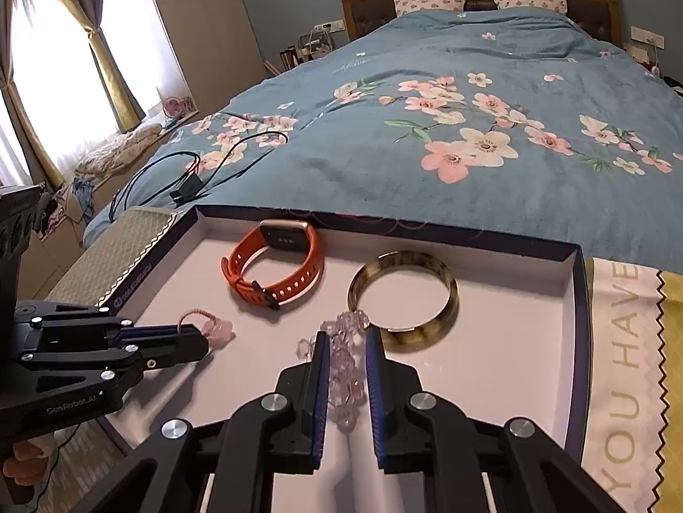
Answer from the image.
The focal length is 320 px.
Please give distance of the blue floral duvet at x=506, y=121 from the orange watch at x=289, y=235. Answer in centimeters.
43.9

Jaw opening for the orange watch at x=289, y=235? Answer in centimeters.
6.6

Let me know the depth of the orange watch at x=289, y=235. Answer in centimeters.
22.2

